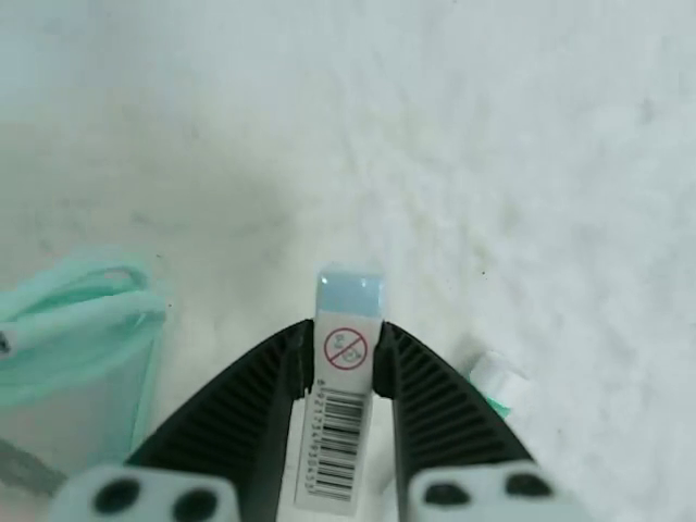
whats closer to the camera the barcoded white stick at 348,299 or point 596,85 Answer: the barcoded white stick at 348,299
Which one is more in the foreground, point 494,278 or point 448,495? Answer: point 448,495
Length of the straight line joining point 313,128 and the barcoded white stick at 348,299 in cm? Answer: 9.2 centimetres
